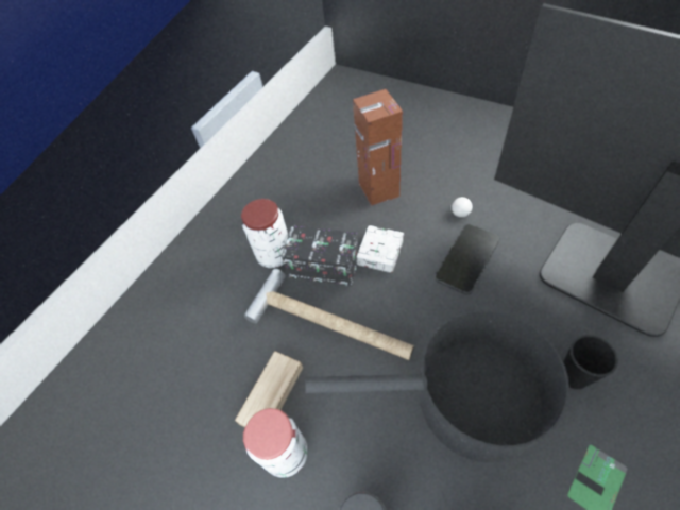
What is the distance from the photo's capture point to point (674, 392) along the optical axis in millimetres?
698

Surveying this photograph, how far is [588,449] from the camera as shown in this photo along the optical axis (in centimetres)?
66.2

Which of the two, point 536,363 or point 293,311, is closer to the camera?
point 536,363

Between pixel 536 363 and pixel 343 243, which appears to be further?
pixel 343 243

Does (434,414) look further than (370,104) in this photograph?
No

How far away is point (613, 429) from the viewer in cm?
67.5

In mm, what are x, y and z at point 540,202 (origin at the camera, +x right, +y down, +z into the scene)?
(426, -112, 941)

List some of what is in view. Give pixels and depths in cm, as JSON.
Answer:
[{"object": "block", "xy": [271, 387], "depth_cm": 73.4}, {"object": "phone", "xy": [466, 259], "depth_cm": 86.5}, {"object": "box", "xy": [378, 146], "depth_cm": 84.4}]

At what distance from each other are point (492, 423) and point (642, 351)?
290 mm

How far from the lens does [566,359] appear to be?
2.238 ft

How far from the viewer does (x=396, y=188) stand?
0.959m

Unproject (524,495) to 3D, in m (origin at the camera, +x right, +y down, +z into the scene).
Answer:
(0.265, 0.346, 0.636)

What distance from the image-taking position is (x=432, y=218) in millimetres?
942

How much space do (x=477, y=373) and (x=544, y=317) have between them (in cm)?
16.9

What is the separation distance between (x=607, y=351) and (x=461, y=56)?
2.528 ft

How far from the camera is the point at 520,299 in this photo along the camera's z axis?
0.815m

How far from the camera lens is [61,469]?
2.344ft

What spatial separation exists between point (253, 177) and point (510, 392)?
721 millimetres
